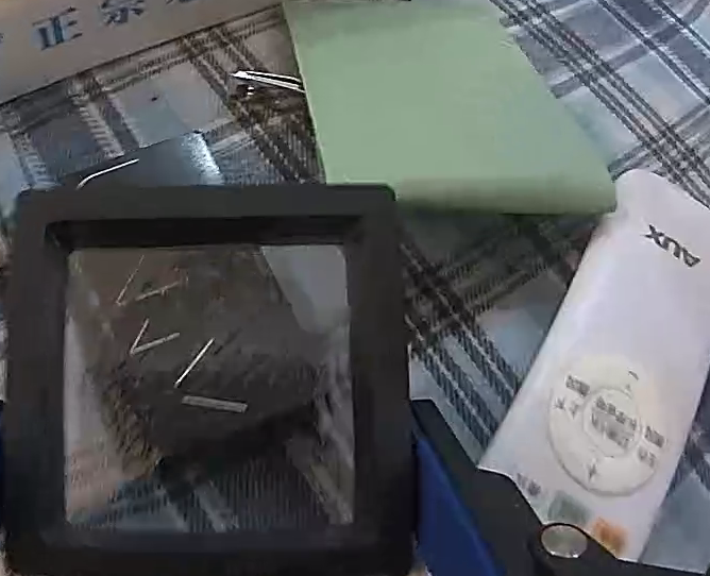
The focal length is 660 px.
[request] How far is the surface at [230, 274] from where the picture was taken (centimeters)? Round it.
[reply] 11 cm
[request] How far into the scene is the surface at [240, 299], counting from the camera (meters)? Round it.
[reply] 0.11 m
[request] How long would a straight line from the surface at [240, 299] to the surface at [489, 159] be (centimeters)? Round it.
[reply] 7 cm
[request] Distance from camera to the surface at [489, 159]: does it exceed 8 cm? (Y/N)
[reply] Y
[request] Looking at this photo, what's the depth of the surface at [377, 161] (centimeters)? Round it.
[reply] 14 cm
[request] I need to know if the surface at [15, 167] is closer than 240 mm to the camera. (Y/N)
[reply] Y
